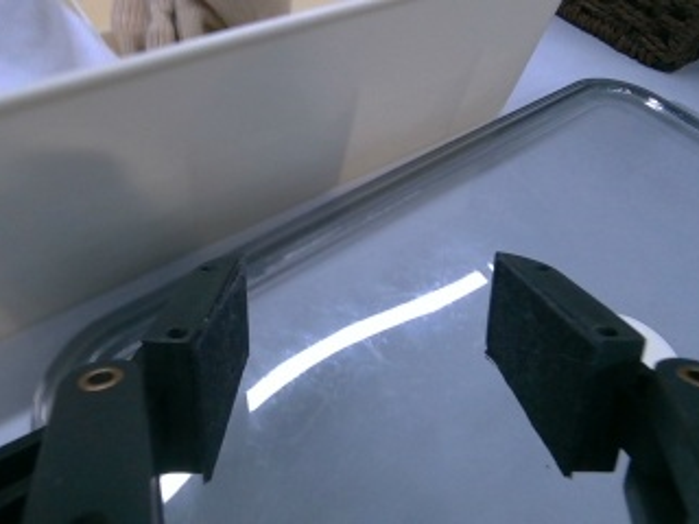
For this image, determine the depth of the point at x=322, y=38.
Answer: roughly 4.7 inches
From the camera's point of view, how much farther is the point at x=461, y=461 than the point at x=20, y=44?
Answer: roughly 1.1 inches
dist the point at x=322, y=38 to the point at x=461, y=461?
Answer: roughly 4.7 inches
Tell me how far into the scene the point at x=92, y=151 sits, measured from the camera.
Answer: roughly 4.0 inches
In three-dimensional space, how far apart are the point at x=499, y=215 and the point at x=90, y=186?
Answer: roughly 5.7 inches
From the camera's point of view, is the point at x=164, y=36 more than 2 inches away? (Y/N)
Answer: Y
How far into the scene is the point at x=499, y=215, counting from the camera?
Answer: roughly 7.5 inches
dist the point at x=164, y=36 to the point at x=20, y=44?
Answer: roughly 1.3 inches
